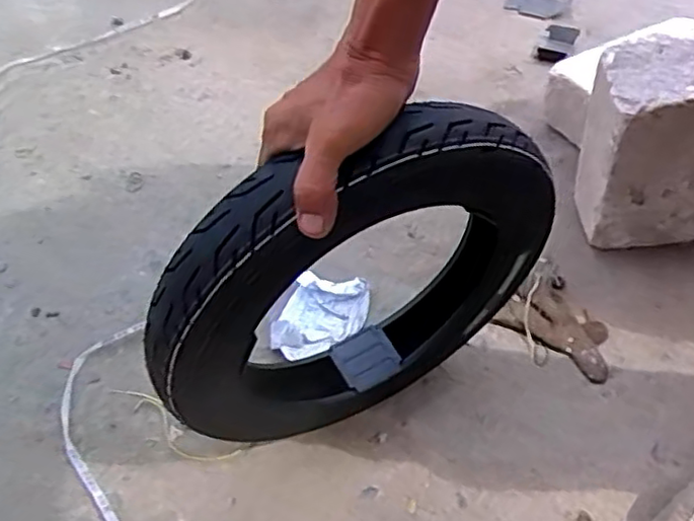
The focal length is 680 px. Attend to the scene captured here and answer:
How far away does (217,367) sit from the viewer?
475 millimetres

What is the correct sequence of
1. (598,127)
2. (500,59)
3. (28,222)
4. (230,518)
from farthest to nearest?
(500,59)
(28,222)
(598,127)
(230,518)

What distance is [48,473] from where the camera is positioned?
2.154ft

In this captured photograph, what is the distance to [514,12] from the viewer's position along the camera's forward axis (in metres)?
1.130

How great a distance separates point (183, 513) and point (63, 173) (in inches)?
20.05

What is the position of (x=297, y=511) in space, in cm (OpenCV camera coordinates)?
(-4.6, 23.1, 62.6)

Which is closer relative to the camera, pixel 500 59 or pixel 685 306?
pixel 685 306

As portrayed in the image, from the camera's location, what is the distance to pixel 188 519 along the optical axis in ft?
2.033

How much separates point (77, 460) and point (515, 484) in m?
0.420

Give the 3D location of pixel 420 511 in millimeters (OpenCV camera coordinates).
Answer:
(68, 231, 626)

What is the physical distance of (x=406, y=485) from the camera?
2.098ft

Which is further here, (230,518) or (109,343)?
(109,343)

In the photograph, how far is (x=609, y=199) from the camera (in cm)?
73.2

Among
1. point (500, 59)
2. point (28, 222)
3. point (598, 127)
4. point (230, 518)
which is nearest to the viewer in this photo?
point (230, 518)

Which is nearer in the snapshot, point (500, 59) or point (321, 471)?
point (321, 471)

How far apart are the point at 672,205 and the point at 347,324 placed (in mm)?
379

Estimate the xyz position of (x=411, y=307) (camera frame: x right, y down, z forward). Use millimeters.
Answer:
(64, 47, 675)

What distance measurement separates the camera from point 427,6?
15.40 inches

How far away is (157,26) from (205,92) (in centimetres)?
22.0

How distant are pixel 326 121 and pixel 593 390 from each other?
45.4 cm

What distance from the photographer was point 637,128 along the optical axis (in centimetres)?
65.0

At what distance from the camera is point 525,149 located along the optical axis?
0.488 metres

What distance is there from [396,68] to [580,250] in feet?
1.602
